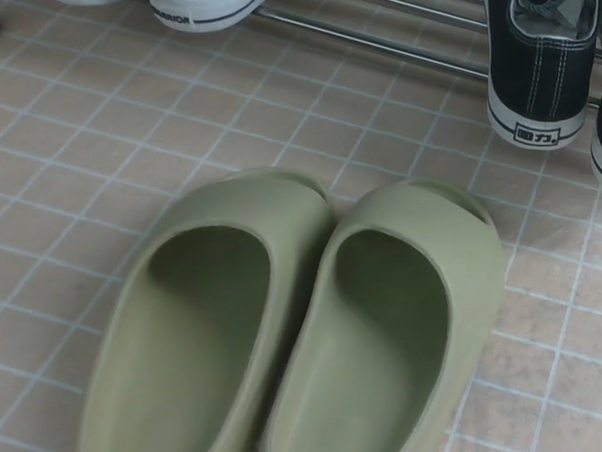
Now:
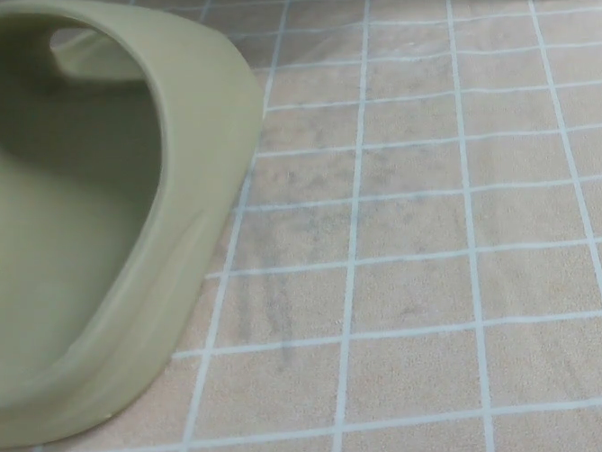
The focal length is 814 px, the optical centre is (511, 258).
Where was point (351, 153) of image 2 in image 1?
[551, 354]
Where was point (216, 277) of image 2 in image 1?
[447, 434]
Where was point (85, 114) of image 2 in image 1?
[391, 266]
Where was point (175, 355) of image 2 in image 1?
out of view
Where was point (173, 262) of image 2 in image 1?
[430, 436]
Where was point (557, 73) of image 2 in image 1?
out of view
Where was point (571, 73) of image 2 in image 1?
out of view
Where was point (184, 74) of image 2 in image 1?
[470, 295]
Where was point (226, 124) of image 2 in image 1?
[482, 323]
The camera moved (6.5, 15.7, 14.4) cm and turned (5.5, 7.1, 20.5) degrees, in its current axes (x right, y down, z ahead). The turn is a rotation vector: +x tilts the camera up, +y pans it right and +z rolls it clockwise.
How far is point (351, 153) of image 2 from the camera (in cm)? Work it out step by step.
Match in image 1: (551, 354)
Lens distortion: small
Corrected for the turn = (551, 354) rotated by (-5.5, -7.1, -20.5) degrees = (498, 430)
Disparity in y = 430 - 153 = 277 px
Pixels from centre = 430 - 258 = 172 px
Depth = (focal length * move down - pixels from centre * move ahead) / disparity = (814 * 15.7 - 172 * 14.4) / 277 = (12779.8 - 2476.8) / 277 = 10303 / 277 = 37.2 cm
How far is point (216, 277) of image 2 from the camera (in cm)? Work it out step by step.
Match in image 1: (447, 434)
Lens distortion: small
Corrected for the turn = (447, 434) rotated by (-5.5, -7.1, -20.5) degrees = (426, 549)
Disparity in y = 549 - 277 = 272 px
Pixels from centre = 549 - 258 = 291 px
Depth = (focal length * move down - pixels from centre * move ahead) / disparity = (814 * 15.7 - 291 * 14.4) / 272 = (12779.8 - 4190.4) / 272 = 8589.4 / 272 = 31.6 cm
